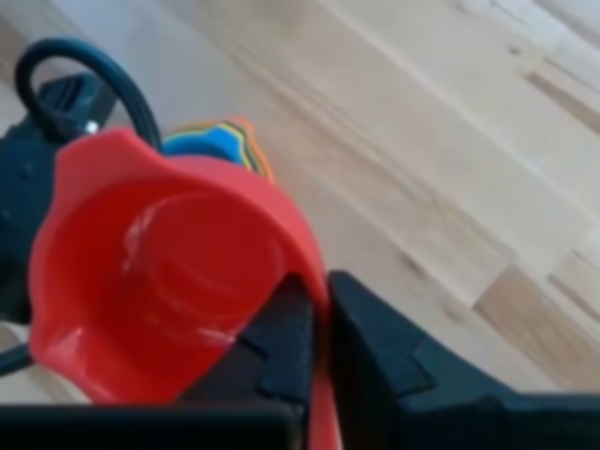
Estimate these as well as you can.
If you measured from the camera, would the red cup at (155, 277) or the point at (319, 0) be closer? Measured from the camera, the closer of the red cup at (155, 277) and the point at (319, 0) is the red cup at (155, 277).
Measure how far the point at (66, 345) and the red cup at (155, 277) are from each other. Measured point to point, the point at (66, 345) and the red cup at (155, 277) are 2.6 cm apart.
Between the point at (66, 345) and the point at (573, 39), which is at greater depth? Between the point at (66, 345) and the point at (573, 39), the more distant from the lens is the point at (573, 39).
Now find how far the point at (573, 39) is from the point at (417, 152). Going straight from the point at (417, 152) to the point at (573, 39) covers 12.3 cm.
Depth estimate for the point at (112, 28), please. The point at (112, 28) appears at a camera distance of 36.0 cm.
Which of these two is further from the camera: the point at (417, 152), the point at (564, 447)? Between the point at (417, 152) and the point at (564, 447), the one lying at greater depth is the point at (417, 152).
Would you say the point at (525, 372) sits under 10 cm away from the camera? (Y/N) N
